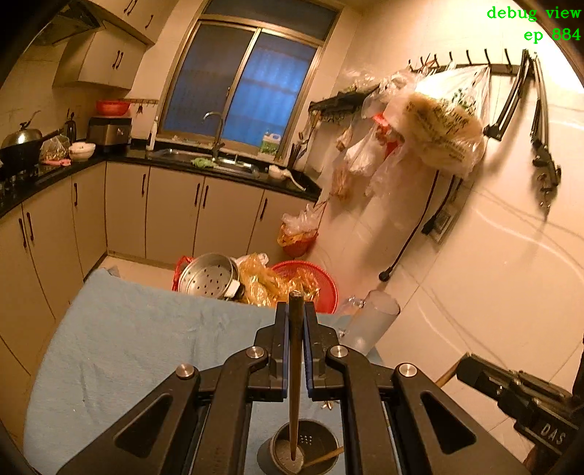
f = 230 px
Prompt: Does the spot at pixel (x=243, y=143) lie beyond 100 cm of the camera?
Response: yep

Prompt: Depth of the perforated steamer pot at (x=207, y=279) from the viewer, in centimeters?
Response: 80.3 cm

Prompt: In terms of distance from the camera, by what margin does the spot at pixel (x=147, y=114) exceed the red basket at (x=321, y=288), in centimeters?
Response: 36.8 cm

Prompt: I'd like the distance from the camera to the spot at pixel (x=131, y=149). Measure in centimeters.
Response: 114.9 cm

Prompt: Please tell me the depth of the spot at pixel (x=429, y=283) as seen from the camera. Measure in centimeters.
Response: 51.2 cm

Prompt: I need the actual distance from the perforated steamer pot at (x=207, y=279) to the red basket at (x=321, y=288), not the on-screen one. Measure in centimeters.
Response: 45.5 cm

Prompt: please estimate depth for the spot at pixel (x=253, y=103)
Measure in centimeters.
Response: 154.6 cm

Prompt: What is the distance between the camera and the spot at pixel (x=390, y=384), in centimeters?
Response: 6.2 cm

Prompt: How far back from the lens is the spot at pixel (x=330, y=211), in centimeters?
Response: 117.4 cm

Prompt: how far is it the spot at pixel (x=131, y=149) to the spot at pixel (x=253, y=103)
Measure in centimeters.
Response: 103.3 cm

